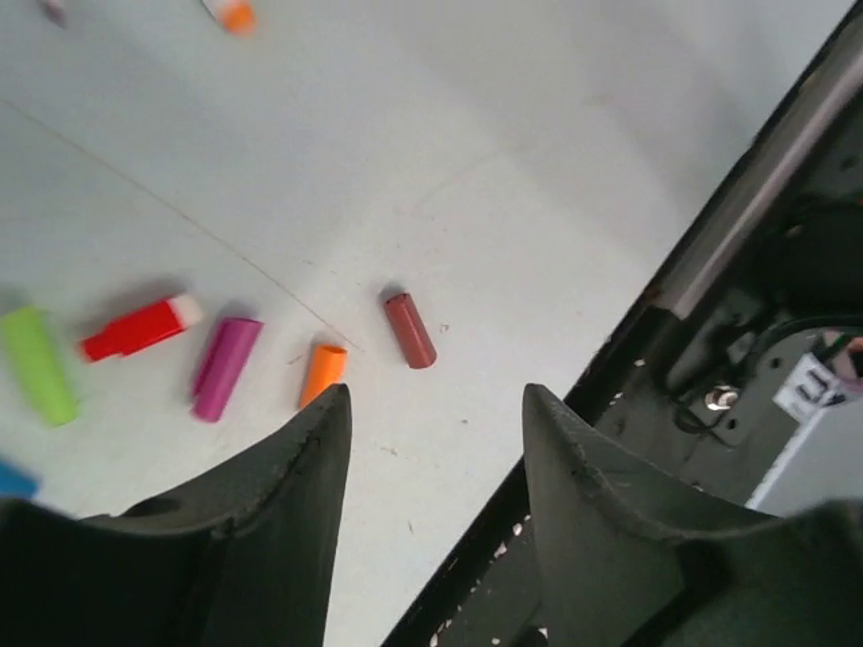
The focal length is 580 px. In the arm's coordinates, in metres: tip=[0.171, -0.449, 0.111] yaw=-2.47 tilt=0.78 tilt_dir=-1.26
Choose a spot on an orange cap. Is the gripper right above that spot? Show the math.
Orange cap: pixel (329, 355)
Spot straight below the gripper: (361, 333)
Offset right in the image ≈ -0.014 m
Offset up in the image ≈ -0.007 m
Image right, in the arm's axes = (cos(yaw), sin(yaw)) = (cos(-2.47), sin(-2.47)) = (-0.783, -0.622)
Image up, in the arm's axes = (-sin(yaw), cos(yaw)) = (0.622, -0.783)
Move = offset right * image right + offset up * image up = -0.014 * (-0.783, -0.622) + (-0.007) * (0.622, -0.783) = (0.007, 0.014) m
Goal = tip + move = (0.171, -0.449) + (0.007, 0.014) = (0.178, -0.435) m
Length of the move = sqrt(0.007^2 + 0.014^2) = 0.016 m
Lined up (within 0.02 m)? 0.016 < 0.02, so yes
